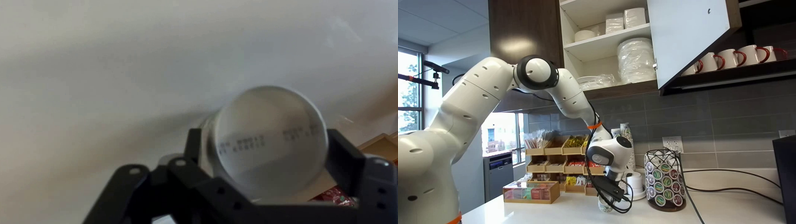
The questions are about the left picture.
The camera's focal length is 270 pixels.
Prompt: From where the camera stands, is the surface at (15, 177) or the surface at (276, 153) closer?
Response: the surface at (276, 153)

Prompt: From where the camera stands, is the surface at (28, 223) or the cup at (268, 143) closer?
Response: the cup at (268, 143)

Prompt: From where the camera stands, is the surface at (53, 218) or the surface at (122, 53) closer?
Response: the surface at (122, 53)

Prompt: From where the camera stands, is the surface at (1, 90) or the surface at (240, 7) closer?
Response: the surface at (1, 90)

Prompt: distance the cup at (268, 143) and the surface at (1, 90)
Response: 0.168 metres

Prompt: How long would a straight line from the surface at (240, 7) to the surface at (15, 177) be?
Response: 0.216 metres

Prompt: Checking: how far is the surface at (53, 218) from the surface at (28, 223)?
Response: 0.018 metres

